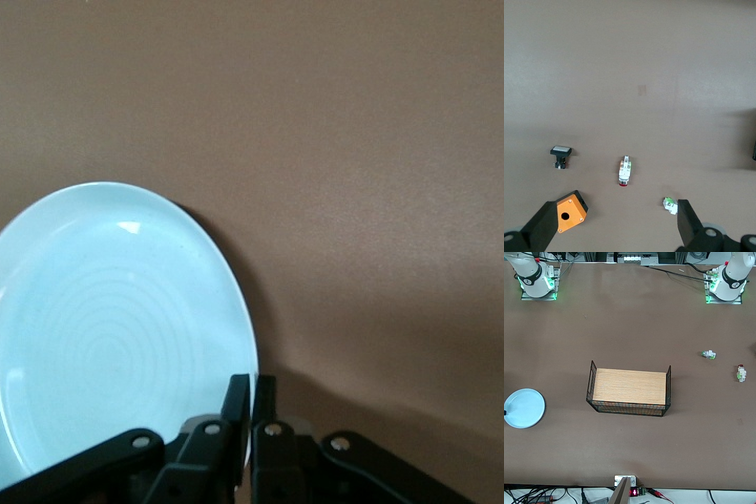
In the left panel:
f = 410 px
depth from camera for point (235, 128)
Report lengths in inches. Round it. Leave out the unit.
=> 8
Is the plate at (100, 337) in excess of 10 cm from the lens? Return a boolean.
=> True
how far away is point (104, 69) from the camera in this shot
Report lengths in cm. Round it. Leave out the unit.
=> 23
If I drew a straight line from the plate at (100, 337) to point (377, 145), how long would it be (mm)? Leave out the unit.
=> 164
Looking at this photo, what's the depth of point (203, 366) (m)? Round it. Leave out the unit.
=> 0.19
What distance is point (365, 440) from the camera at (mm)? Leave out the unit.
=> 109
